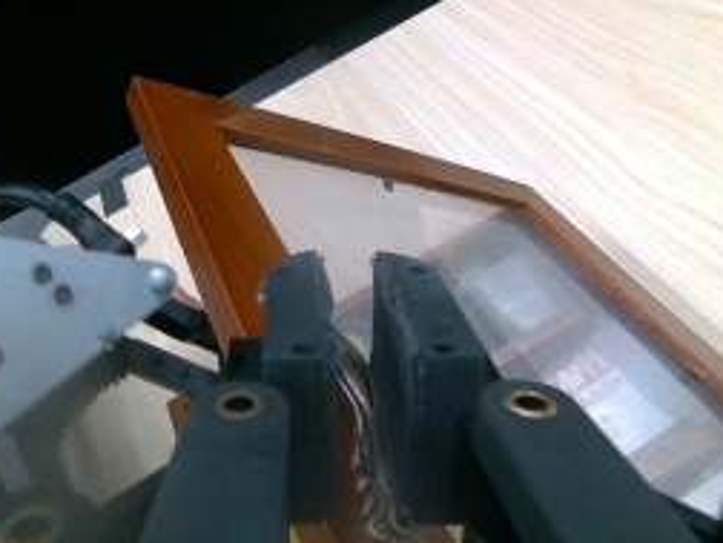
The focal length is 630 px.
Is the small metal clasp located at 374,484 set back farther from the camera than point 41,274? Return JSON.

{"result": false}

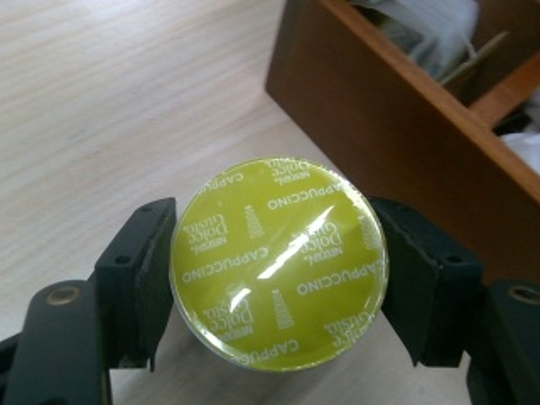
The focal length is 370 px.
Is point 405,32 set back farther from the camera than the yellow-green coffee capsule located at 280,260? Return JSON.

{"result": true}

